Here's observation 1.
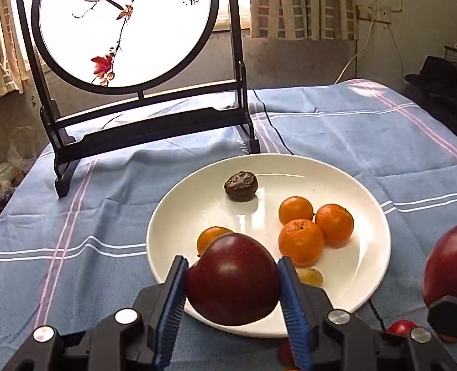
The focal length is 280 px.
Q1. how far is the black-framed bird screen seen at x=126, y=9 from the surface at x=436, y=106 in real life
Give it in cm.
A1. roughly 126.9cm

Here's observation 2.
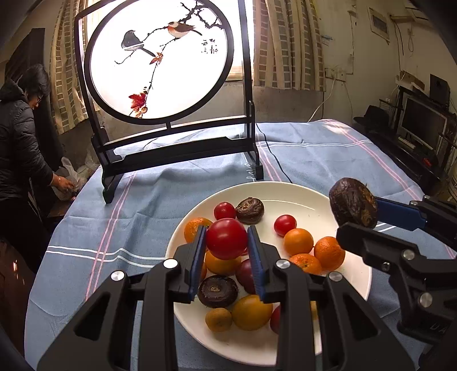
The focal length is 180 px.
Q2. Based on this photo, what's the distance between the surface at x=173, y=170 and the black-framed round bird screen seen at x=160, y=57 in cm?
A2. roughly 24.9cm

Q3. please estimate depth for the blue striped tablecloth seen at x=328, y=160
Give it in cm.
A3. roughly 38.6cm

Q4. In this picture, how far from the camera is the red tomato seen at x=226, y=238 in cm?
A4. roughly 10.9cm

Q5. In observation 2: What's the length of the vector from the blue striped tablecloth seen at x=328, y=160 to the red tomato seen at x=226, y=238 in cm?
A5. roughly 39.3cm

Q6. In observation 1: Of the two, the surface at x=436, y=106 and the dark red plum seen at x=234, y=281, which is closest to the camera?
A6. the dark red plum seen at x=234, y=281

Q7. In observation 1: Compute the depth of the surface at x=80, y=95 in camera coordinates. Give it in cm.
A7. roughly 105.5cm

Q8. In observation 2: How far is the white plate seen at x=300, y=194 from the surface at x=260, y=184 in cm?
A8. roughly 6.7cm

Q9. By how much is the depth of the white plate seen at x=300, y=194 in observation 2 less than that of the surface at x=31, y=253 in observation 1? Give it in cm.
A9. 4.3cm

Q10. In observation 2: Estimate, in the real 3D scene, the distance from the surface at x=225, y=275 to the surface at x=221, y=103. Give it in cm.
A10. roughly 98.3cm

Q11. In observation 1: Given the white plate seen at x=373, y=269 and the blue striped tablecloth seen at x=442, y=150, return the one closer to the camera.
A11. the white plate

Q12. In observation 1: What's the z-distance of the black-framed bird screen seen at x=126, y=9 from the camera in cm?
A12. roughly 35.0cm

